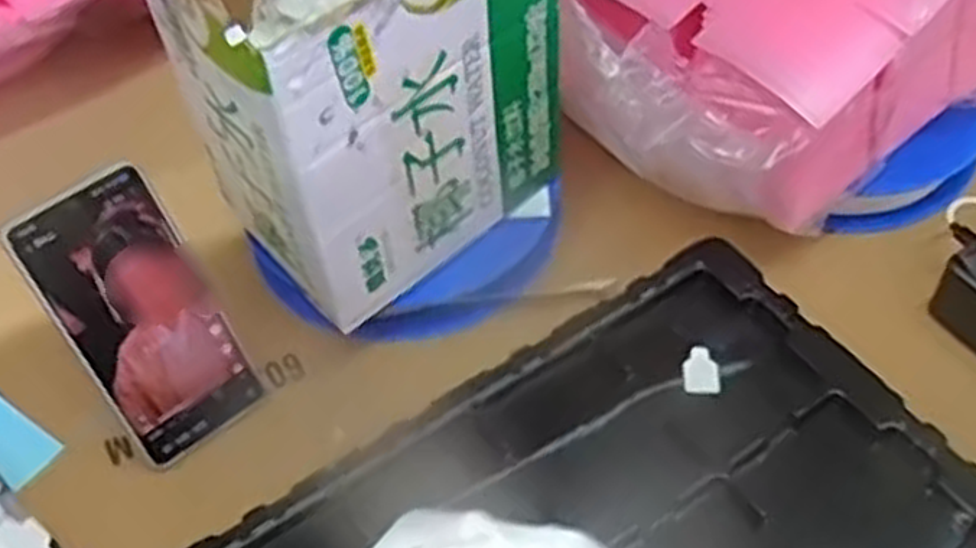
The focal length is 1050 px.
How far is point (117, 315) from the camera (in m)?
0.571
